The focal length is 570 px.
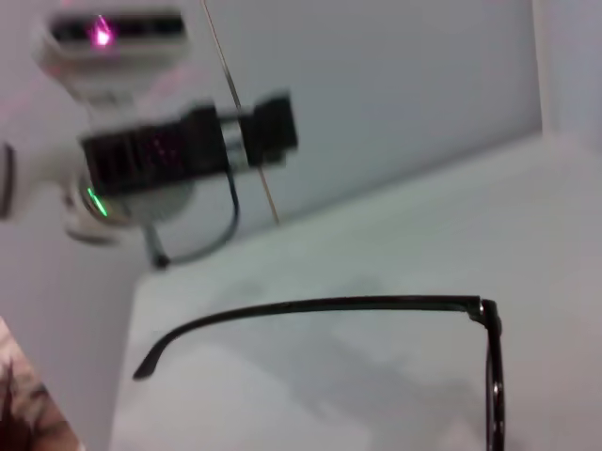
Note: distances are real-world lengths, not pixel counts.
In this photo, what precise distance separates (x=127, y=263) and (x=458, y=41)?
52.8 centimetres

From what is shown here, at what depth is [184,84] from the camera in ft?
2.266

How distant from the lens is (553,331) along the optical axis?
0.455m

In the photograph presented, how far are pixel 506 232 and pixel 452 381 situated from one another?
218 mm

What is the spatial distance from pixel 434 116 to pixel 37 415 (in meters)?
1.631

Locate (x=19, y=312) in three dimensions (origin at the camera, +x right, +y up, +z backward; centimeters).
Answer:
(-38.2, -11.3, -76.4)

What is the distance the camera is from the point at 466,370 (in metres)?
0.443

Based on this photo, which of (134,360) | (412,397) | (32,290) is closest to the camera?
(412,397)

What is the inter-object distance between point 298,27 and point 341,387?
1.441 ft

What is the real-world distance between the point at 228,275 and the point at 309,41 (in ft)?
0.996

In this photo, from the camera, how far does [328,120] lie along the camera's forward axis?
75.3 centimetres

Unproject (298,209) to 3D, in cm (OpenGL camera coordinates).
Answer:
(-1.2, 2.5, -79.4)

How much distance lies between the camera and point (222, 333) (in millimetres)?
578

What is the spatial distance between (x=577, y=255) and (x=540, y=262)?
33 mm

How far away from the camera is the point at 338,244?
66.8 centimetres

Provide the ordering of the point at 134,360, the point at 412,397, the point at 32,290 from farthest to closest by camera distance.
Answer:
the point at 32,290 > the point at 134,360 > the point at 412,397

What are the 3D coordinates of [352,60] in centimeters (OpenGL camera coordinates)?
(5.7, 21.2, -72.6)

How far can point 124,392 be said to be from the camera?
0.534 meters

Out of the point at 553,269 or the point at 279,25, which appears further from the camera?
the point at 279,25

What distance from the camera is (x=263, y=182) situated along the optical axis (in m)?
0.769

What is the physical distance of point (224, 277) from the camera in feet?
2.212

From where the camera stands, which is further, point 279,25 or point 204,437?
point 279,25

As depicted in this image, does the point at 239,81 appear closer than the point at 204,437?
No
